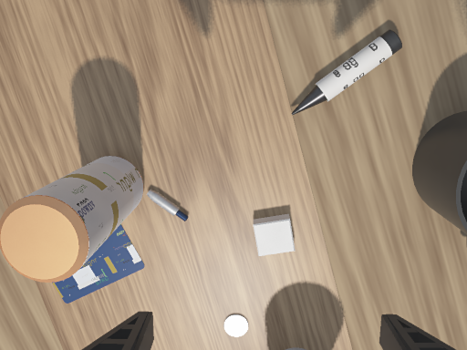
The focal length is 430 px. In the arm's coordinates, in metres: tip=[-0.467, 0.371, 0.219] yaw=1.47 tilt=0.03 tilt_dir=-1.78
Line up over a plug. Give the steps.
Plug: pixel (166, 204)
Where the gripper would land: (259, 189)
Offset right in the picture ≈ -0.079 m
Offset up in the picture ≈ -0.011 m
Picture right, in the arm's axes = (cos(yaw), sin(yaw)) = (cos(1.47), sin(1.47)) = (0.101, 0.995)
Picture up, in the arm's axes = (-sin(yaw), cos(yaw)) = (-0.995, 0.101)
Move = offset right · picture right + offset up · picture up = -0.079 · (0.101, 0.995) + (-0.011) · (-0.995, 0.101) = (0.003, -0.080) m
New position = tip + move = (-0.467, 0.371) + (0.003, -0.080) = (-0.464, 0.291) m
Distance to move = √(0.003² + (-0.080)²) = 0.080 m
Lined up to begin with (within 0.02 m)? 0.080 ≥ 0.02, so no
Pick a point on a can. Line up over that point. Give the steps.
Can: pixel (68, 219)
Where the gripper would land: (259, 189)
Offset right in the picture ≈ -0.107 m
Offset up in the picture ≈ 0.017 m (measured in the arm's xy plane; from this camera angle, the point appears below the landing spot)
Picture right, in the arm's axes = (cos(yaw), sin(yaw)) = (cos(1.47), sin(1.47)) = (0.101, 0.995)
Picture up, in the arm's axes = (-sin(yaw), cos(yaw)) = (-0.995, 0.101)
Move = offset right · picture right + offset up · picture up = -0.107 · (0.101, 0.995) + 0.017 · (-0.995, 0.101) = (-0.028, -0.105) m
New position = tip + move = (-0.467, 0.371) + (-0.028, -0.105) = (-0.495, 0.266) m
Distance to move = √((-0.028)² + (-0.105)²) = 0.109 m
Lined up to begin with (within 0.02 m)? 0.109 ≥ 0.02, so no
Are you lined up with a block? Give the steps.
Block: pixel (274, 234)
Where the gripper would land: (259, 189)
Offset right in the picture ≈ 0.012 m
Offset up in the picture ≈ -0.034 m
Picture right, in the arm's axes = (cos(yaw), sin(yaw)) = (cos(1.47), sin(1.47)) = (0.101, 0.995)
Picture up, in the arm's axes = (-sin(yaw), cos(yaw)) = (-0.995, 0.101)
Move = offset right · picture right + offset up · picture up = 0.012 · (0.101, 0.995) + (-0.034) · (-0.995, 0.101) = (0.035, 0.009) m
New position = tip + move = (-0.467, 0.371) + (0.035, 0.009) = (-0.432, 0.380) m
Distance to move = √(0.035² + 0.009²) = 0.036 m
Lined up (within 0.02 m)? 0.036 ≥ 0.02, so no
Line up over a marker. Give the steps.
Marker: pixel (352, 70)
Where the gripper would land: (259, 189)
Offset right in the picture ≈ 0.068 m
Offset up in the picture ≈ 0.099 m
Picture right, in the arm's axes = (cos(yaw), sin(yaw)) = (cos(1.47), sin(1.47)) = (0.101, 0.995)
Picture up, in the arm's axes = (-sin(yaw), cos(yaw)) = (-0.995, 0.101)
Move = offset right · picture right + offset up · picture up = 0.068 · (0.101, 0.995) + 0.099 · (-0.995, 0.101) = (-0.092, 0.078) m
New position = tip + move = (-0.467, 0.371) + (-0.092, 0.078) = (-0.559, 0.449) m
Distance to move = √((-0.092)² + 0.078²) = 0.121 m
Lined up to begin with (within 0.02 m)? 0.121 ≥ 0.02, so no
